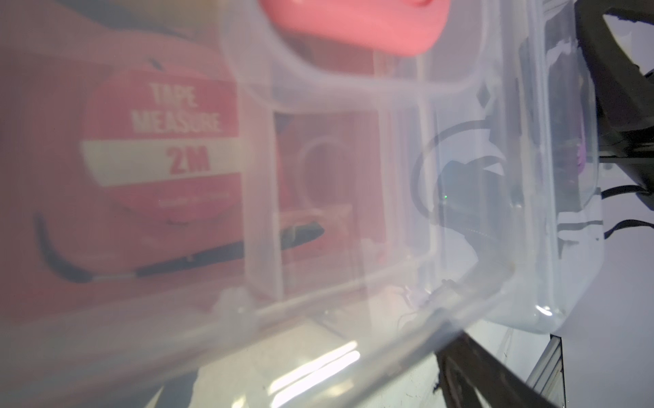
(1) What's the distance from my viewpoint to the spot at x=511, y=367? No need to be exact.
Solution: Approx. 37 centimeters.
(2) camera to the spot at x=491, y=394 distance pls
No need to be exact.
Solution: Approx. 6 centimeters.
(3) Answer this for the image: the spot at x=486, y=393 closer to the camera than the spot at x=551, y=372?
Solution: Yes.
(4) How far are the spot at x=511, y=367 and the spot at x=491, y=394 from each other? No need to be exact.
Solution: Approx. 44 centimeters.
(5) What distance is the spot at x=392, y=384 from the camera at? No need to be exact.
Solution: Approx. 21 centimeters.
(6) Find the distance between the spot at x=476, y=353 and the camera. No need to be exact.
Solution: Approx. 7 centimeters.
